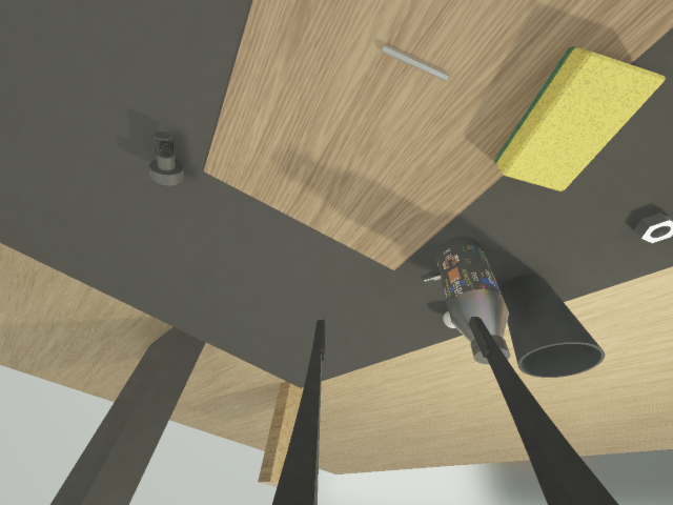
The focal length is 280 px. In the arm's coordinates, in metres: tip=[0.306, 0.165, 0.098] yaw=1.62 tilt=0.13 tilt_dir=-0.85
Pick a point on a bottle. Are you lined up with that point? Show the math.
Bottle: pixel (471, 291)
Going straight down, the gripper lands at: (384, 148)
Error right in the image ≈ 0.092 m
Error up in the image ≈ -0.108 m
Image right, in the arm's axes = (cos(yaw), sin(yaw)) = (cos(1.62), sin(1.62)) = (-0.049, 0.999)
Image up, in the arm's axes = (-sin(yaw), cos(yaw)) = (-0.999, -0.049)
Move = error right · image right + error up · image up = 0.092 · (-0.049, 0.999) + (-0.108) · (-0.999, -0.049) = (0.103, 0.097) m
Goal = tip + move = (0.306, 0.165) + (0.103, 0.097) = (0.409, 0.262) m
Distance to move = √(0.103² + 0.097²) = 0.141 m
Lined up (within 0.02 m)? 0.141 ≥ 0.02, so no
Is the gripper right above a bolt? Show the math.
Bolt: pixel (165, 162)
Going straight down, the gripper lands at: (384, 148)
Error right in the image ≈ -0.216 m
Error up in the image ≈ -0.008 m
Image right, in the arm's axes = (cos(yaw), sin(yaw)) = (cos(1.62), sin(1.62)) = (-0.049, 0.999)
Image up, in the arm's axes = (-sin(yaw), cos(yaw)) = (-0.999, -0.049)
Move = error right · image right + error up · image up = -0.216 · (-0.049, 0.999) + (-0.008) · (-0.999, -0.049) = (0.019, -0.215) m
Goal = tip + move = (0.306, 0.165) + (0.019, -0.215) = (0.325, -0.050) m
Distance to move = √(0.019² + (-0.215)²) = 0.216 m
Lined up (within 0.02 m)? 0.216 ≥ 0.02, so no
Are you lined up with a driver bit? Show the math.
Driver bit: pixel (414, 62)
Going straight down, the gripper lands at: (384, 148)
Error right in the image ≈ 0.017 m
Error up in the image ≈ 0.070 m
Image right, in the arm's axes = (cos(yaw), sin(yaw)) = (cos(1.62), sin(1.62)) = (-0.049, 0.999)
Image up, in the arm's axes = (-sin(yaw), cos(yaw)) = (-0.999, -0.049)
Move = error right · image right + error up · image up = 0.017 · (-0.049, 0.999) + 0.070 · (-0.999, -0.049) = (-0.071, 0.014) m
Goal = tip + move = (0.306, 0.165) + (-0.071, 0.014) = (0.235, 0.179) m
Distance to move = √((-0.071)² + 0.014²) = 0.072 m
Lined up (within 0.02 m)? 0.072 ≥ 0.02, so no
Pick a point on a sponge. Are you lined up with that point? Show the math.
Sponge: pixel (574, 117)
Going straight down, the gripper lands at: (384, 148)
Error right in the image ≈ 0.139 m
Error up in the image ≈ 0.038 m
Image right, in the arm's axes = (cos(yaw), sin(yaw)) = (cos(1.62), sin(1.62)) = (-0.049, 0.999)
Image up, in the arm's axes = (-sin(yaw), cos(yaw)) = (-0.999, -0.049)
Move = error right · image right + error up · image up = 0.139 · (-0.049, 0.999) + 0.038 · (-0.999, -0.049) = (-0.045, 0.137) m
Goal = tip + move = (0.306, 0.165) + (-0.045, 0.137) = (0.261, 0.302) m
Distance to move = √((-0.045)² + 0.137²) = 0.144 m
Lined up (within 0.02 m)? 0.144 ≥ 0.02, so no
